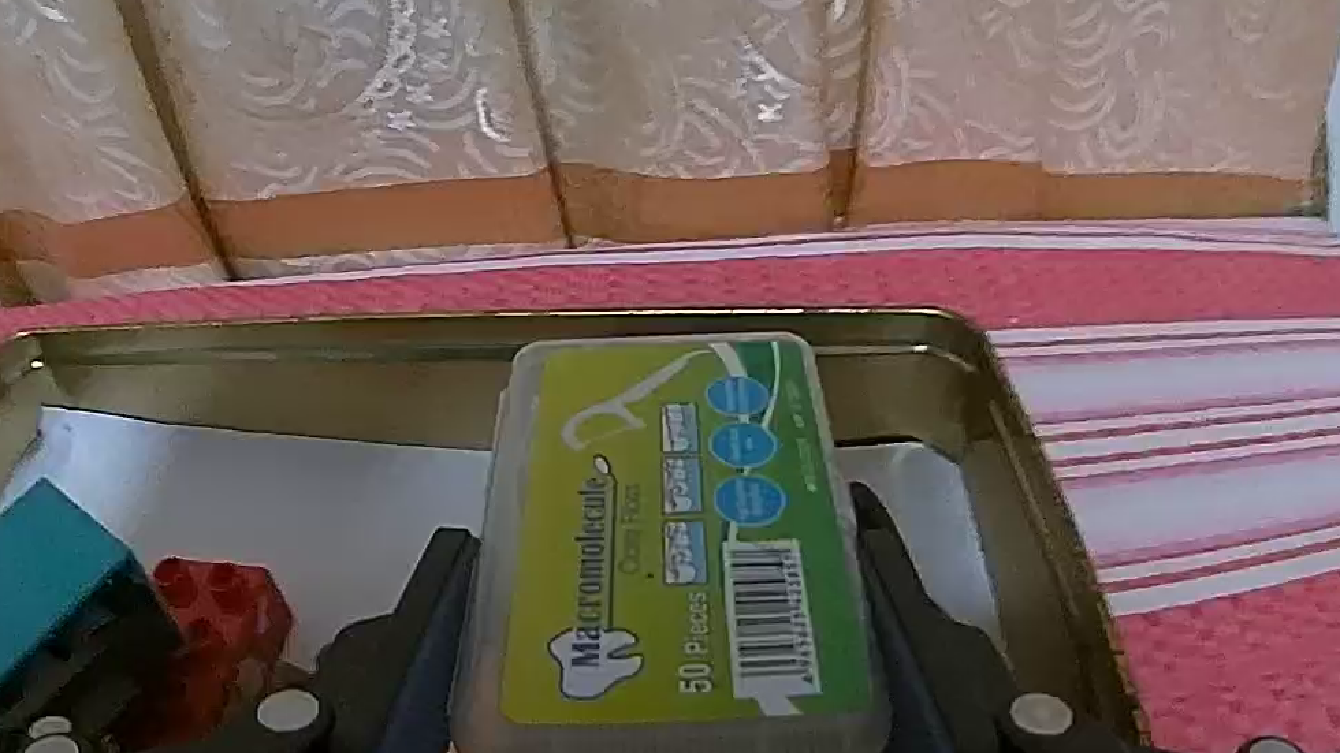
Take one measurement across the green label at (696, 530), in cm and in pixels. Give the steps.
True size ≈ 4.3 cm
Edges: (521, 538), (842, 524)
Size in the image = sqrt((842 - 521)^2 + (538 - 524)^2) = 321 px
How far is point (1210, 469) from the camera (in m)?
0.211
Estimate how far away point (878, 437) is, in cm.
21.4
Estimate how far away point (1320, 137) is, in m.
0.318
